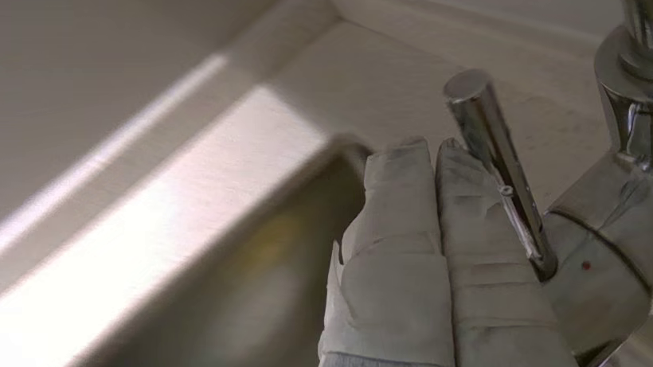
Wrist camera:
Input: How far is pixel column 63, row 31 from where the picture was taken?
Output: It's 50.6 centimetres away.
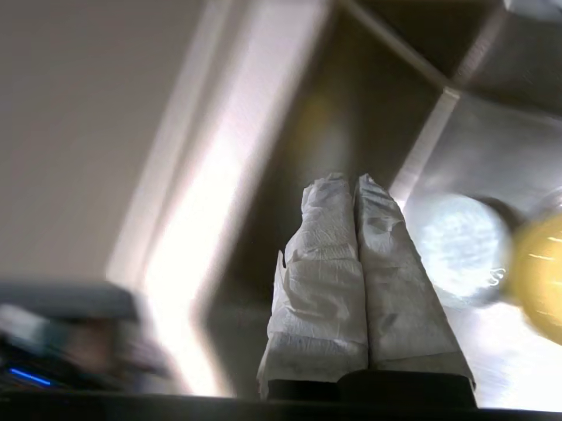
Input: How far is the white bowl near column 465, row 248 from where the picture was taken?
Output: It's 39.1 centimetres away.
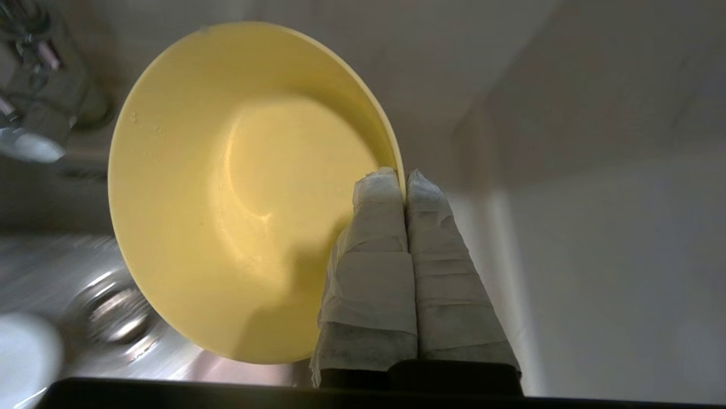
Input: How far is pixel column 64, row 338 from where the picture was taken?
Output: It's 44.5 centimetres away.
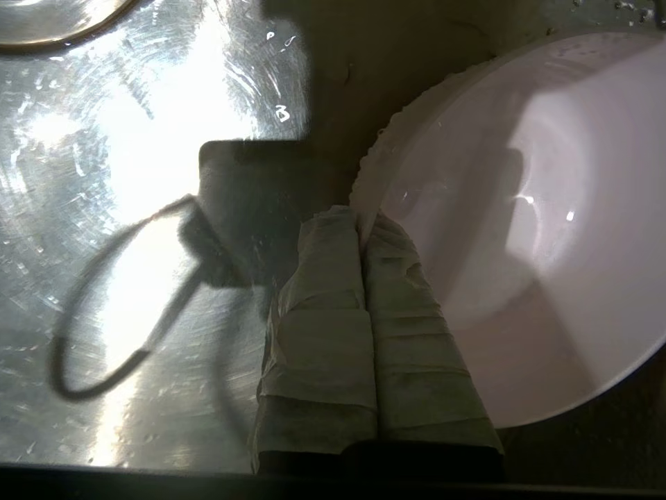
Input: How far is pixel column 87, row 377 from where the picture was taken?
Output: It's 17.3 centimetres away.
